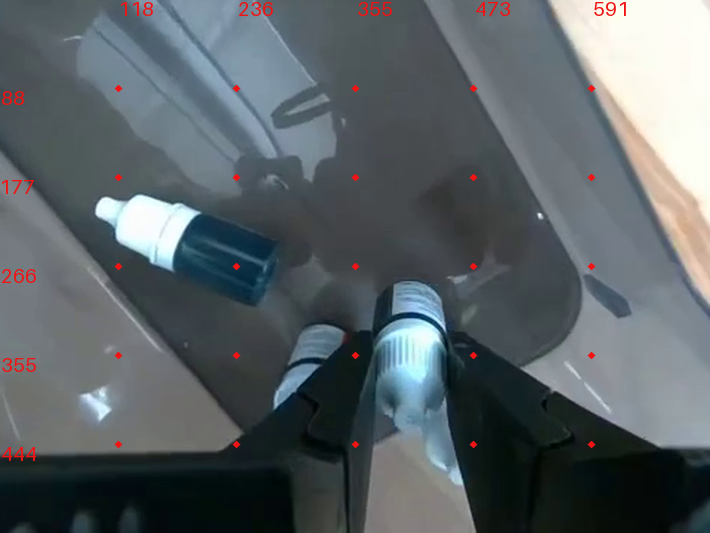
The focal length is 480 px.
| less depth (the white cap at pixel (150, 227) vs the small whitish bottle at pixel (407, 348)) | the small whitish bottle |
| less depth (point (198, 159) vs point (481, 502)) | point (481, 502) |
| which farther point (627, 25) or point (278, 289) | point (278, 289) |
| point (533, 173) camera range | 5.1 in |
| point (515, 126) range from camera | 4.9 in |
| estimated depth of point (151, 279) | 5.9 in |
